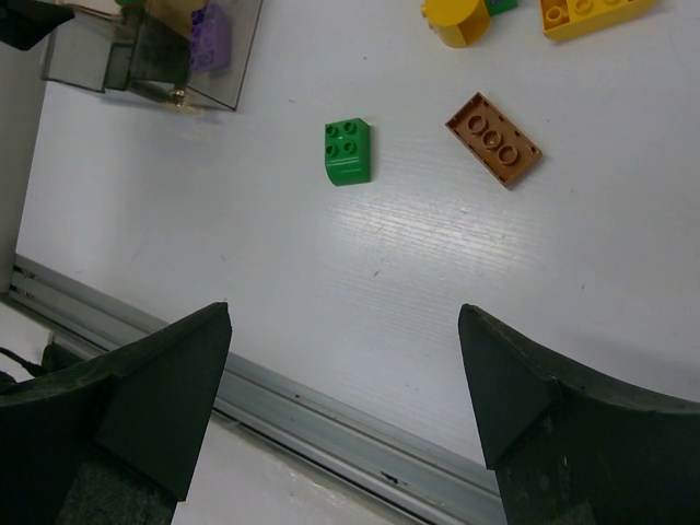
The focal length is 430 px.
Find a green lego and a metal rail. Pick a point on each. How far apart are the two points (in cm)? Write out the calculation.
Green lego: at (348, 151), depth ≈ 32.9 cm
Metal rail: at (328, 410), depth ≈ 35.8 cm
Difference across the image ≈ 21.0 cm
Depth difference = 35.8 - 32.9 = 2.9 cm
Distance = √(difference across the image² + depth difference²) = √(21.0² + 2.9²) = 21.2 cm
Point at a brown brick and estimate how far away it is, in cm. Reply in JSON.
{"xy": [493, 138], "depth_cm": 29.6}
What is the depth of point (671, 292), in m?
0.250
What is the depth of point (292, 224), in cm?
37.9
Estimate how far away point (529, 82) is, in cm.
29.3
